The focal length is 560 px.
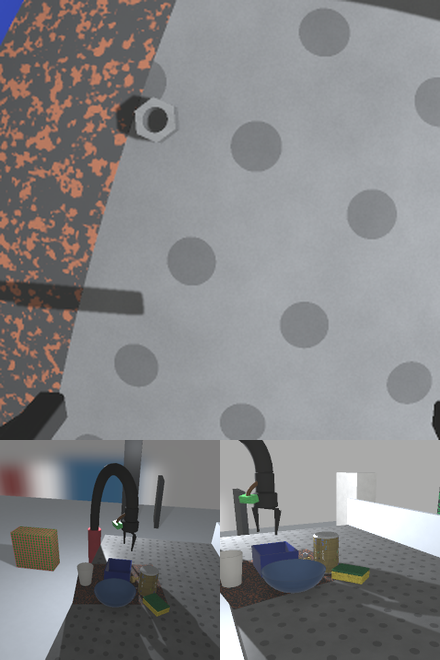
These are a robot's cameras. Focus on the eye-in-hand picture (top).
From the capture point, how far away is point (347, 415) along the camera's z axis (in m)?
0.186

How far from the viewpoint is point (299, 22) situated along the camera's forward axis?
0.567ft

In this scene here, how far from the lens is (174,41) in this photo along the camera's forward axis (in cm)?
17.9

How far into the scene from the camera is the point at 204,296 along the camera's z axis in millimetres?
187

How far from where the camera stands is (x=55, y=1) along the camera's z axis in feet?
0.595

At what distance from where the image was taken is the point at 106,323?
19.3 cm

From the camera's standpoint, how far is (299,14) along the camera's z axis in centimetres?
17.2

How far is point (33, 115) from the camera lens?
18.7 cm

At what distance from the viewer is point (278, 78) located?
0.577 feet
